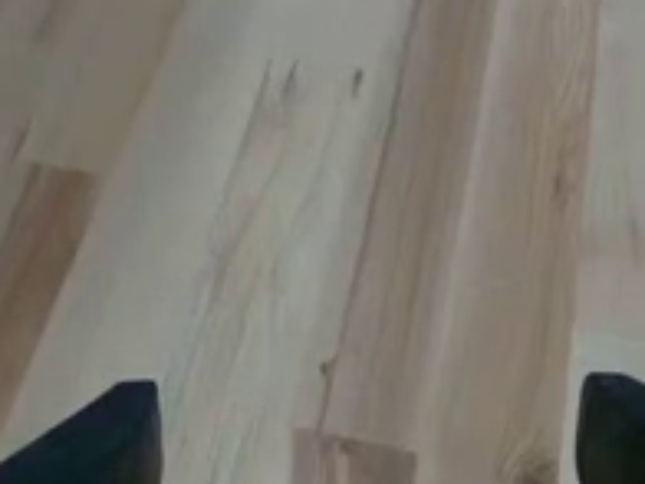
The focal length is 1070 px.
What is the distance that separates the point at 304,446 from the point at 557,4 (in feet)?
0.779

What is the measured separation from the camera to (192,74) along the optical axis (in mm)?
434

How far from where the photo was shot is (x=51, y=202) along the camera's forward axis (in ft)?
1.288

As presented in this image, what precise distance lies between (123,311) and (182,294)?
2.1 centimetres

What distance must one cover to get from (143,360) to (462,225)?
127 millimetres

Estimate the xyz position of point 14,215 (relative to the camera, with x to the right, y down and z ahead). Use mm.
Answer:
(-114, -10, 388)

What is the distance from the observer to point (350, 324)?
0.368 meters

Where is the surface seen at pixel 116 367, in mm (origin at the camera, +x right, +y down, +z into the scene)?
(-69, 42, 353)

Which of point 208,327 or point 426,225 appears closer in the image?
point 208,327

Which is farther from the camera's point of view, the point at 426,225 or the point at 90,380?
the point at 426,225

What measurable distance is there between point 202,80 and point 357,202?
86 mm

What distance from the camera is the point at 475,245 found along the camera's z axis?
391mm

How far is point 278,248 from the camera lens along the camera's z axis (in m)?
0.386

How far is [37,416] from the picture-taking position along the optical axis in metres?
0.341

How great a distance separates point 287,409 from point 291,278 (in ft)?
0.169

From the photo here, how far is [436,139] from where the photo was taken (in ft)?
1.377

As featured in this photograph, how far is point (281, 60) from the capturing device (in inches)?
17.39

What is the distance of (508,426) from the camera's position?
1.143 ft

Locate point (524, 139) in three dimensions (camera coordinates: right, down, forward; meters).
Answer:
(0.078, -0.040, 0.422)

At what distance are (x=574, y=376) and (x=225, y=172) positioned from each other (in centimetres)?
14.7
